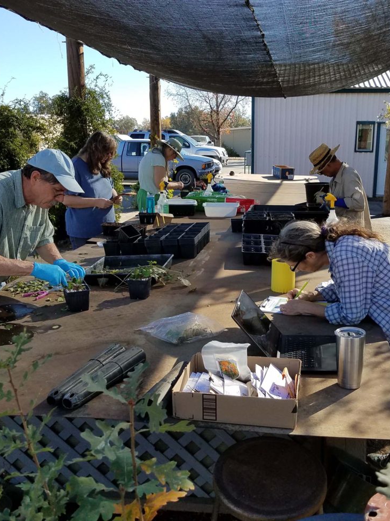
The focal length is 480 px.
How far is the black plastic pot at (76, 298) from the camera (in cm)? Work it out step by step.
Endpoints: (76, 280), (76, 312)
Real span ≈ 18.3 cm
Apparent span = 312 - 280 = 32 px
Depth = focal length × real span / apparent span = 480 × 18.3 / 32 = 274.5 cm
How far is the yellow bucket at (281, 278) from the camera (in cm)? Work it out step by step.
Endpoints: (278, 259), (278, 293)
Real span ≈ 22.2 cm
Apparent span = 293 - 259 = 34 px
Depth = focal length × real span / apparent span = 480 × 22.2 / 34 = 313.4 cm
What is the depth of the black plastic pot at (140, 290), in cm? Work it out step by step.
Endpoints: (127, 287), (151, 287)
Real span ≈ 14.9 cm
Apparent span = 151 - 127 = 24 px
Depth = focal length × real span / apparent span = 480 × 14.9 / 24 = 298.0 cm
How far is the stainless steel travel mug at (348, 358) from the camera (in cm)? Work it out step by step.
Endpoints: (350, 326), (350, 389)
Real span ≈ 25.2 cm
Apparent span = 389 - 326 = 63 px
Depth = focal length × real span / apparent span = 480 × 25.2 / 63 = 192.0 cm
